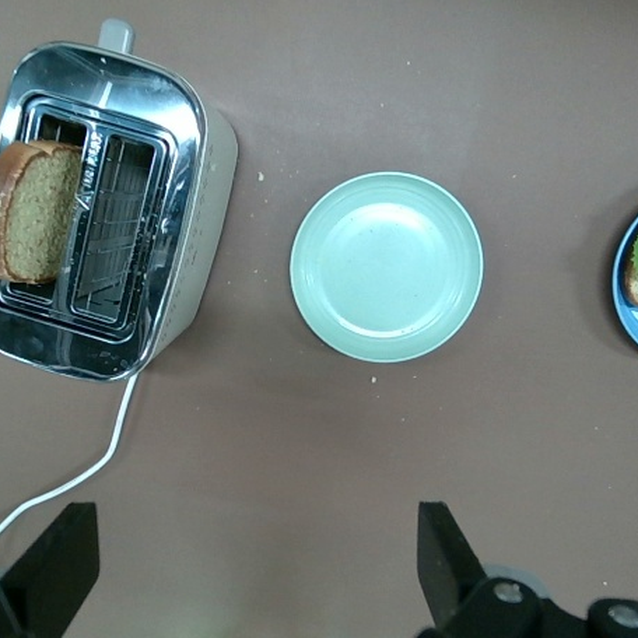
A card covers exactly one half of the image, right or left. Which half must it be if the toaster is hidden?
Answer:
left
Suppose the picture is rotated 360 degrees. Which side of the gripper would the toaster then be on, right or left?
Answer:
left
